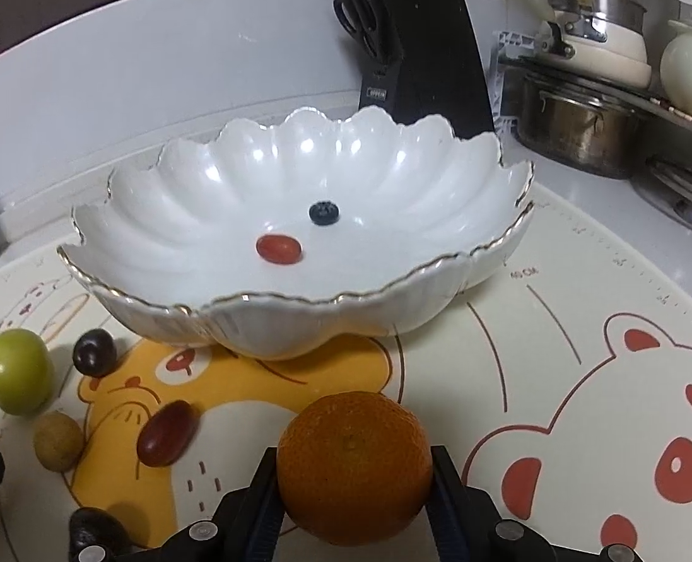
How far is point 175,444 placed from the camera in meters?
0.139

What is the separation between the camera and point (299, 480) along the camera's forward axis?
88 millimetres

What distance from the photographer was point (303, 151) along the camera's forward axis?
0.336 meters

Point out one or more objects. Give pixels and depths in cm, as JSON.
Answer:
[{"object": "scalloped bowl", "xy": [412, 293], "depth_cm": 13.0}]

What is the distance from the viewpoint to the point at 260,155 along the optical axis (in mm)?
332

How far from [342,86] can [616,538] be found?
1.802ft

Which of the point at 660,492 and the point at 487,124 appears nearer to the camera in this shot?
the point at 660,492

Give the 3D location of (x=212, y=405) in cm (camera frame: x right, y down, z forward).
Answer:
(-6.3, 5.6, 16.8)

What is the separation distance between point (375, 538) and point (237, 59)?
19.84 inches

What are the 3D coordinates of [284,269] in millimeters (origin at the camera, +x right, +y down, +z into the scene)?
(-38, -8, 241)

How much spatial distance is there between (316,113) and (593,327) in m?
0.289

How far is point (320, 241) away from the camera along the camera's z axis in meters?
0.265

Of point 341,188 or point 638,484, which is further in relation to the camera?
point 341,188

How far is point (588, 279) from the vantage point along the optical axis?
0.240 m

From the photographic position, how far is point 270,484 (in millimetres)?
89

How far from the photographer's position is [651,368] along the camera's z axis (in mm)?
171

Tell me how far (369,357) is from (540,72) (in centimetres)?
47.6

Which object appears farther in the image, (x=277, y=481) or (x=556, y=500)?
(x=556, y=500)
